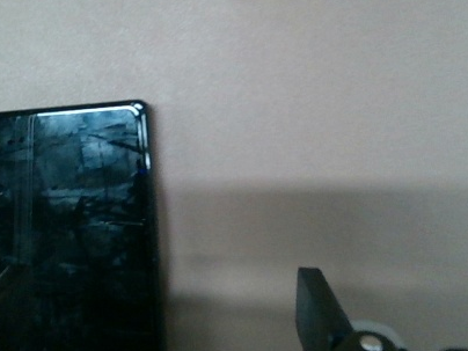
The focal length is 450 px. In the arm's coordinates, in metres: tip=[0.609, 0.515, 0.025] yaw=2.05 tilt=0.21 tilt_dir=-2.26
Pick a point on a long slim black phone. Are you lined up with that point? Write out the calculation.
Long slim black phone: pixel (71, 212)
Going straight down, the gripper lands at: (179, 258)
Error right in the picture ~ -0.043 m
Error up in the picture ~ 0.021 m
Picture right, in the arm's axes = (cos(yaw), sin(yaw)) = (cos(2.05), sin(2.05)) = (-0.461, 0.887)
Picture up, in the arm's axes = (-sin(yaw), cos(yaw)) = (-0.887, -0.461)
Move = error right * picture right + error up * picture up = -0.043 * (-0.461, 0.887) + 0.021 * (-0.887, -0.461) = (0.001, -0.048) m
Goal = tip + move = (0.609, 0.515) + (0.001, -0.048) = (0.610, 0.467) m
Length of the move = sqrt(0.001**2 + (-0.048)**2) = 0.048 m
Lined up (within 0.02 m)? 0.048 >= 0.02, so no
